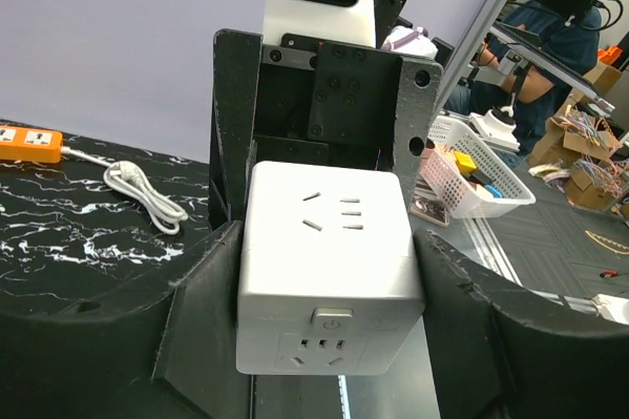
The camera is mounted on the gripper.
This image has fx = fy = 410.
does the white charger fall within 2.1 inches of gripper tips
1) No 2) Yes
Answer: 2)
